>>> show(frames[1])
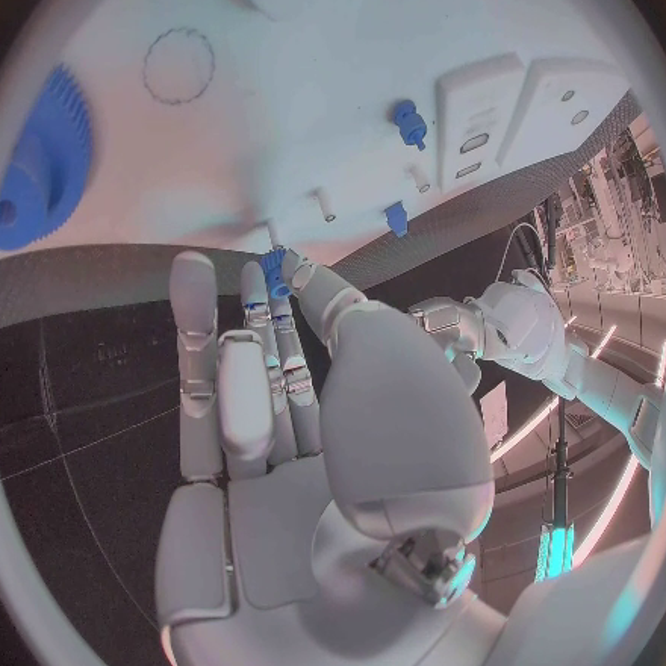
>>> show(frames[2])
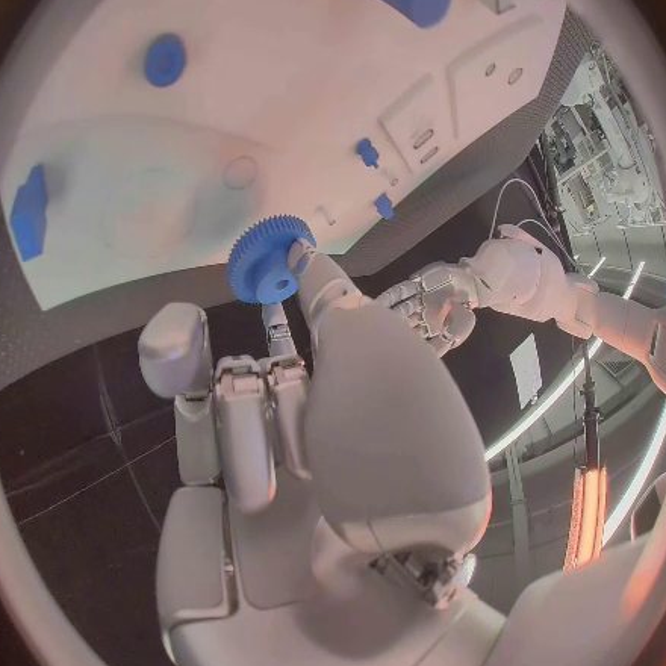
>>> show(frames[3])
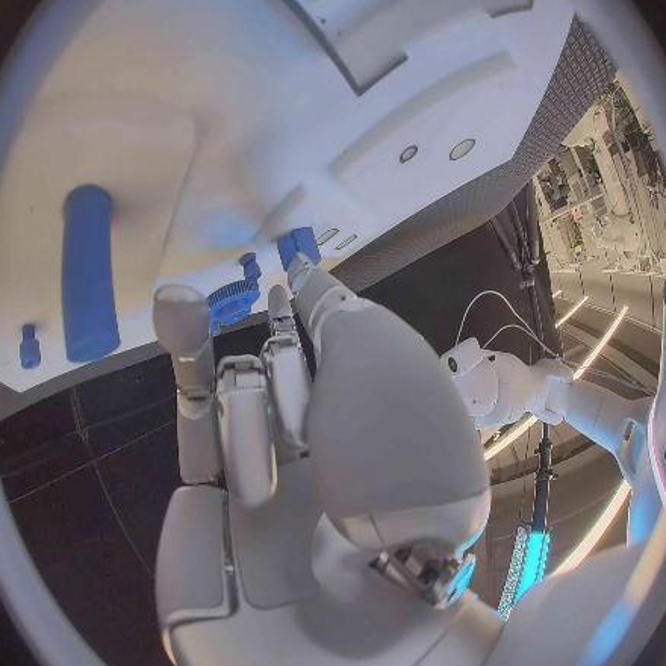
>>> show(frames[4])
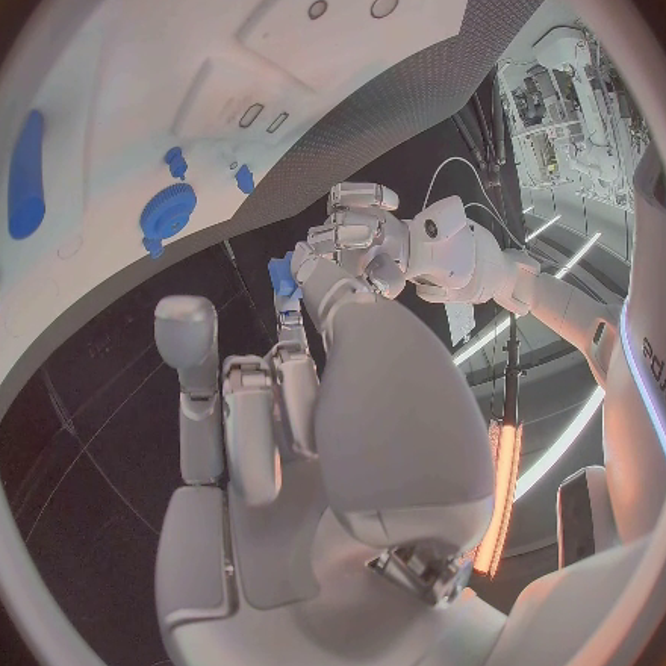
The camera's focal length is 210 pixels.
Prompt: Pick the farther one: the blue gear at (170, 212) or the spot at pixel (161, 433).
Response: spot at pixel (161, 433)

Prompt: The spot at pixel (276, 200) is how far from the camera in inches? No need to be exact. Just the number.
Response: 16

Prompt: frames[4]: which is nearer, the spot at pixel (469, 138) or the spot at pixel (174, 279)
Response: spot at pixel (469, 138)

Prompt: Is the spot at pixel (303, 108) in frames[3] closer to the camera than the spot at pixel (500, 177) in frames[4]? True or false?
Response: True

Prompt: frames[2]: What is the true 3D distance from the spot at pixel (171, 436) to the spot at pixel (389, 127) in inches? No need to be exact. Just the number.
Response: 32

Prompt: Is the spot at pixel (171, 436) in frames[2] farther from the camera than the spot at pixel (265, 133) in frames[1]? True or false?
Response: True

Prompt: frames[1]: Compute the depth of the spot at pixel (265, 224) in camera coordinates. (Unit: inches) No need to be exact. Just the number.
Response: 6

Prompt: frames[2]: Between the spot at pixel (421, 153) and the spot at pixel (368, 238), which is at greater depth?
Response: spot at pixel (368, 238)

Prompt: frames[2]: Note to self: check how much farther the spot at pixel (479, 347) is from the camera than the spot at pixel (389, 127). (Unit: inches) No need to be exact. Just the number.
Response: 31

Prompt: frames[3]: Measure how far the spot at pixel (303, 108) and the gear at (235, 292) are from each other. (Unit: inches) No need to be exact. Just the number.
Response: 6

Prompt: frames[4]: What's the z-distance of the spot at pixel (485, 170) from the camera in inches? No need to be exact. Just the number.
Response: 18

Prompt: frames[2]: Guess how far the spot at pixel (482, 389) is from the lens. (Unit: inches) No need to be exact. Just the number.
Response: 36

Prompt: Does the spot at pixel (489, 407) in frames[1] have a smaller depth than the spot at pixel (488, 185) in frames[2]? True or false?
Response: False

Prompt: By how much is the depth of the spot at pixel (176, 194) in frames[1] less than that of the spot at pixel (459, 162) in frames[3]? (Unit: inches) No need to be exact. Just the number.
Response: 2

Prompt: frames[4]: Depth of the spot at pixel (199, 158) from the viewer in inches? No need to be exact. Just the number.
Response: 5

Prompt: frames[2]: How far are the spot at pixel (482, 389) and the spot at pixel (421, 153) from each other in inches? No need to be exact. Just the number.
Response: 43

